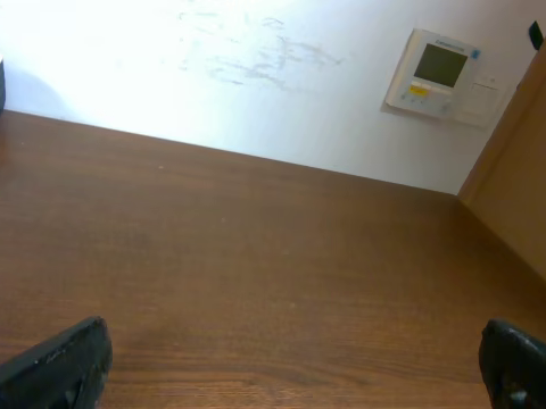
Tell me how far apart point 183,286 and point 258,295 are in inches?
2.75

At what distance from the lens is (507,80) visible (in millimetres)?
640

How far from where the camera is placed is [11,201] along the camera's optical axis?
380 millimetres

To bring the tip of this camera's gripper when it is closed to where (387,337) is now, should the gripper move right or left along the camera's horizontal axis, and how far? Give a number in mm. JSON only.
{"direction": "right", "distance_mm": 105}

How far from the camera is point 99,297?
0.306m

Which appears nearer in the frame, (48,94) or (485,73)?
(48,94)

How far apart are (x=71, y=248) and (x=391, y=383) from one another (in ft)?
1.009

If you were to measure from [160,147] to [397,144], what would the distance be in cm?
41.5

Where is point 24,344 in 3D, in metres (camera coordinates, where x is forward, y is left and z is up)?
(0.257, 0.168, -0.095)

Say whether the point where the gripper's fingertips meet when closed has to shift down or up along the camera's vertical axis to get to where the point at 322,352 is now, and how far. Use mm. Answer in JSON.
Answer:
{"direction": "down", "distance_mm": 93}

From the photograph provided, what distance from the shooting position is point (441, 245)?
54.1cm

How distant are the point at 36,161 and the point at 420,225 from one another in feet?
1.778

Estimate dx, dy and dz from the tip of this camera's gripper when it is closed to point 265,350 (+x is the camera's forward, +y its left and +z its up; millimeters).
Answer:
(207, 10, -85)

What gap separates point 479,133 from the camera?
686mm

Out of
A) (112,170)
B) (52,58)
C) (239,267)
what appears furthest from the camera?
(52,58)

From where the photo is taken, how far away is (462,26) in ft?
1.914

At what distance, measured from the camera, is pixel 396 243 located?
0.511 metres

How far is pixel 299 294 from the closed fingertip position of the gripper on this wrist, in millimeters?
281

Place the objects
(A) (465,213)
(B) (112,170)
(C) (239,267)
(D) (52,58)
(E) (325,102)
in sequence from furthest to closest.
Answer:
(A) (465,213) > (E) (325,102) > (D) (52,58) > (B) (112,170) > (C) (239,267)

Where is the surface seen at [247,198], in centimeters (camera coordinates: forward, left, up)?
(50.8, 3.4, 0.9)

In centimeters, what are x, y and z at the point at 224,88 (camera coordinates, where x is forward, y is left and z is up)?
(58.1, 7.5, 18.2)

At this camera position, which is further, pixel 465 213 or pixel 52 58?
pixel 465 213

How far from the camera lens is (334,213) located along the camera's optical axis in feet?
1.768

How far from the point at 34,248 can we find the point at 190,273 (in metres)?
0.136

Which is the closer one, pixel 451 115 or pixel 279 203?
pixel 279 203

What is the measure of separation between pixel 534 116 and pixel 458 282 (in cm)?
36.5

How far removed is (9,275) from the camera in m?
0.303
